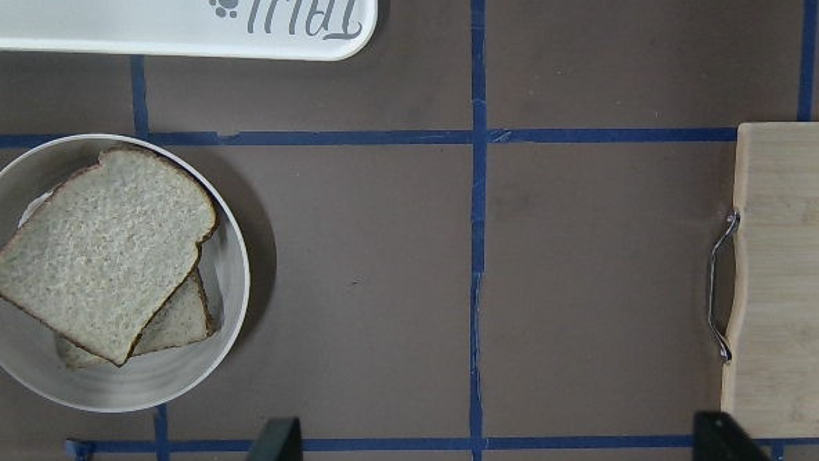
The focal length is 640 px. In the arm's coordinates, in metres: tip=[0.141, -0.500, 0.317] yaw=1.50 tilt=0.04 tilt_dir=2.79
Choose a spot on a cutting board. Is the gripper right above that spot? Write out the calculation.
Cutting board: pixel (804, 374)
Spot straight below the gripper: (459, 243)
Gap right in the picture ≈ 0.255 m
Gap up in the picture ≈ -0.105 m
Picture right, in the arm's axes = (cos(yaw), sin(yaw)) = (cos(1.50), sin(1.50)) = (0.071, 0.997)
Picture up, in the arm's axes = (-sin(yaw), cos(yaw)) = (-0.997, 0.071)
Move = gap right · picture right + gap up · picture up = 0.255 · (0.071, 0.997) + (-0.105) · (-0.997, 0.071) = (0.123, 0.247) m
Target = tip + move = (0.141, -0.500) + (0.123, 0.247) = (0.264, -0.253) m
Length of the move = √(0.123² + 0.247²) = 0.276 m
Lined up (within 0.02 m)? 0.276 ≥ 0.02, so no
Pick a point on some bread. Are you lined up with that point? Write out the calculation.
Bread: pixel (108, 247)
Spot straight below the gripper: (459, 243)
Gap right in the picture ≈ -0.239 m
Gap up in the picture ≈ 0.009 m
Picture right, in the arm's axes = (cos(yaw), sin(yaw)) = (cos(1.50), sin(1.50)) = (0.071, 0.997)
Picture up, in the arm's axes = (-sin(yaw), cos(yaw)) = (-0.997, 0.071)
Move = gap right · picture right + gap up · picture up = -0.239 · (0.071, 0.997) + 0.009 · (-0.997, 0.071) = (-0.026, -0.238) m
Target = tip + move = (0.141, -0.500) + (-0.026, -0.238) = (0.115, -0.738) m
Length of the move = √((-0.026)² + (-0.238)²) = 0.239 m
Lined up (within 0.02 m)? 0.239 ≥ 0.02, so no
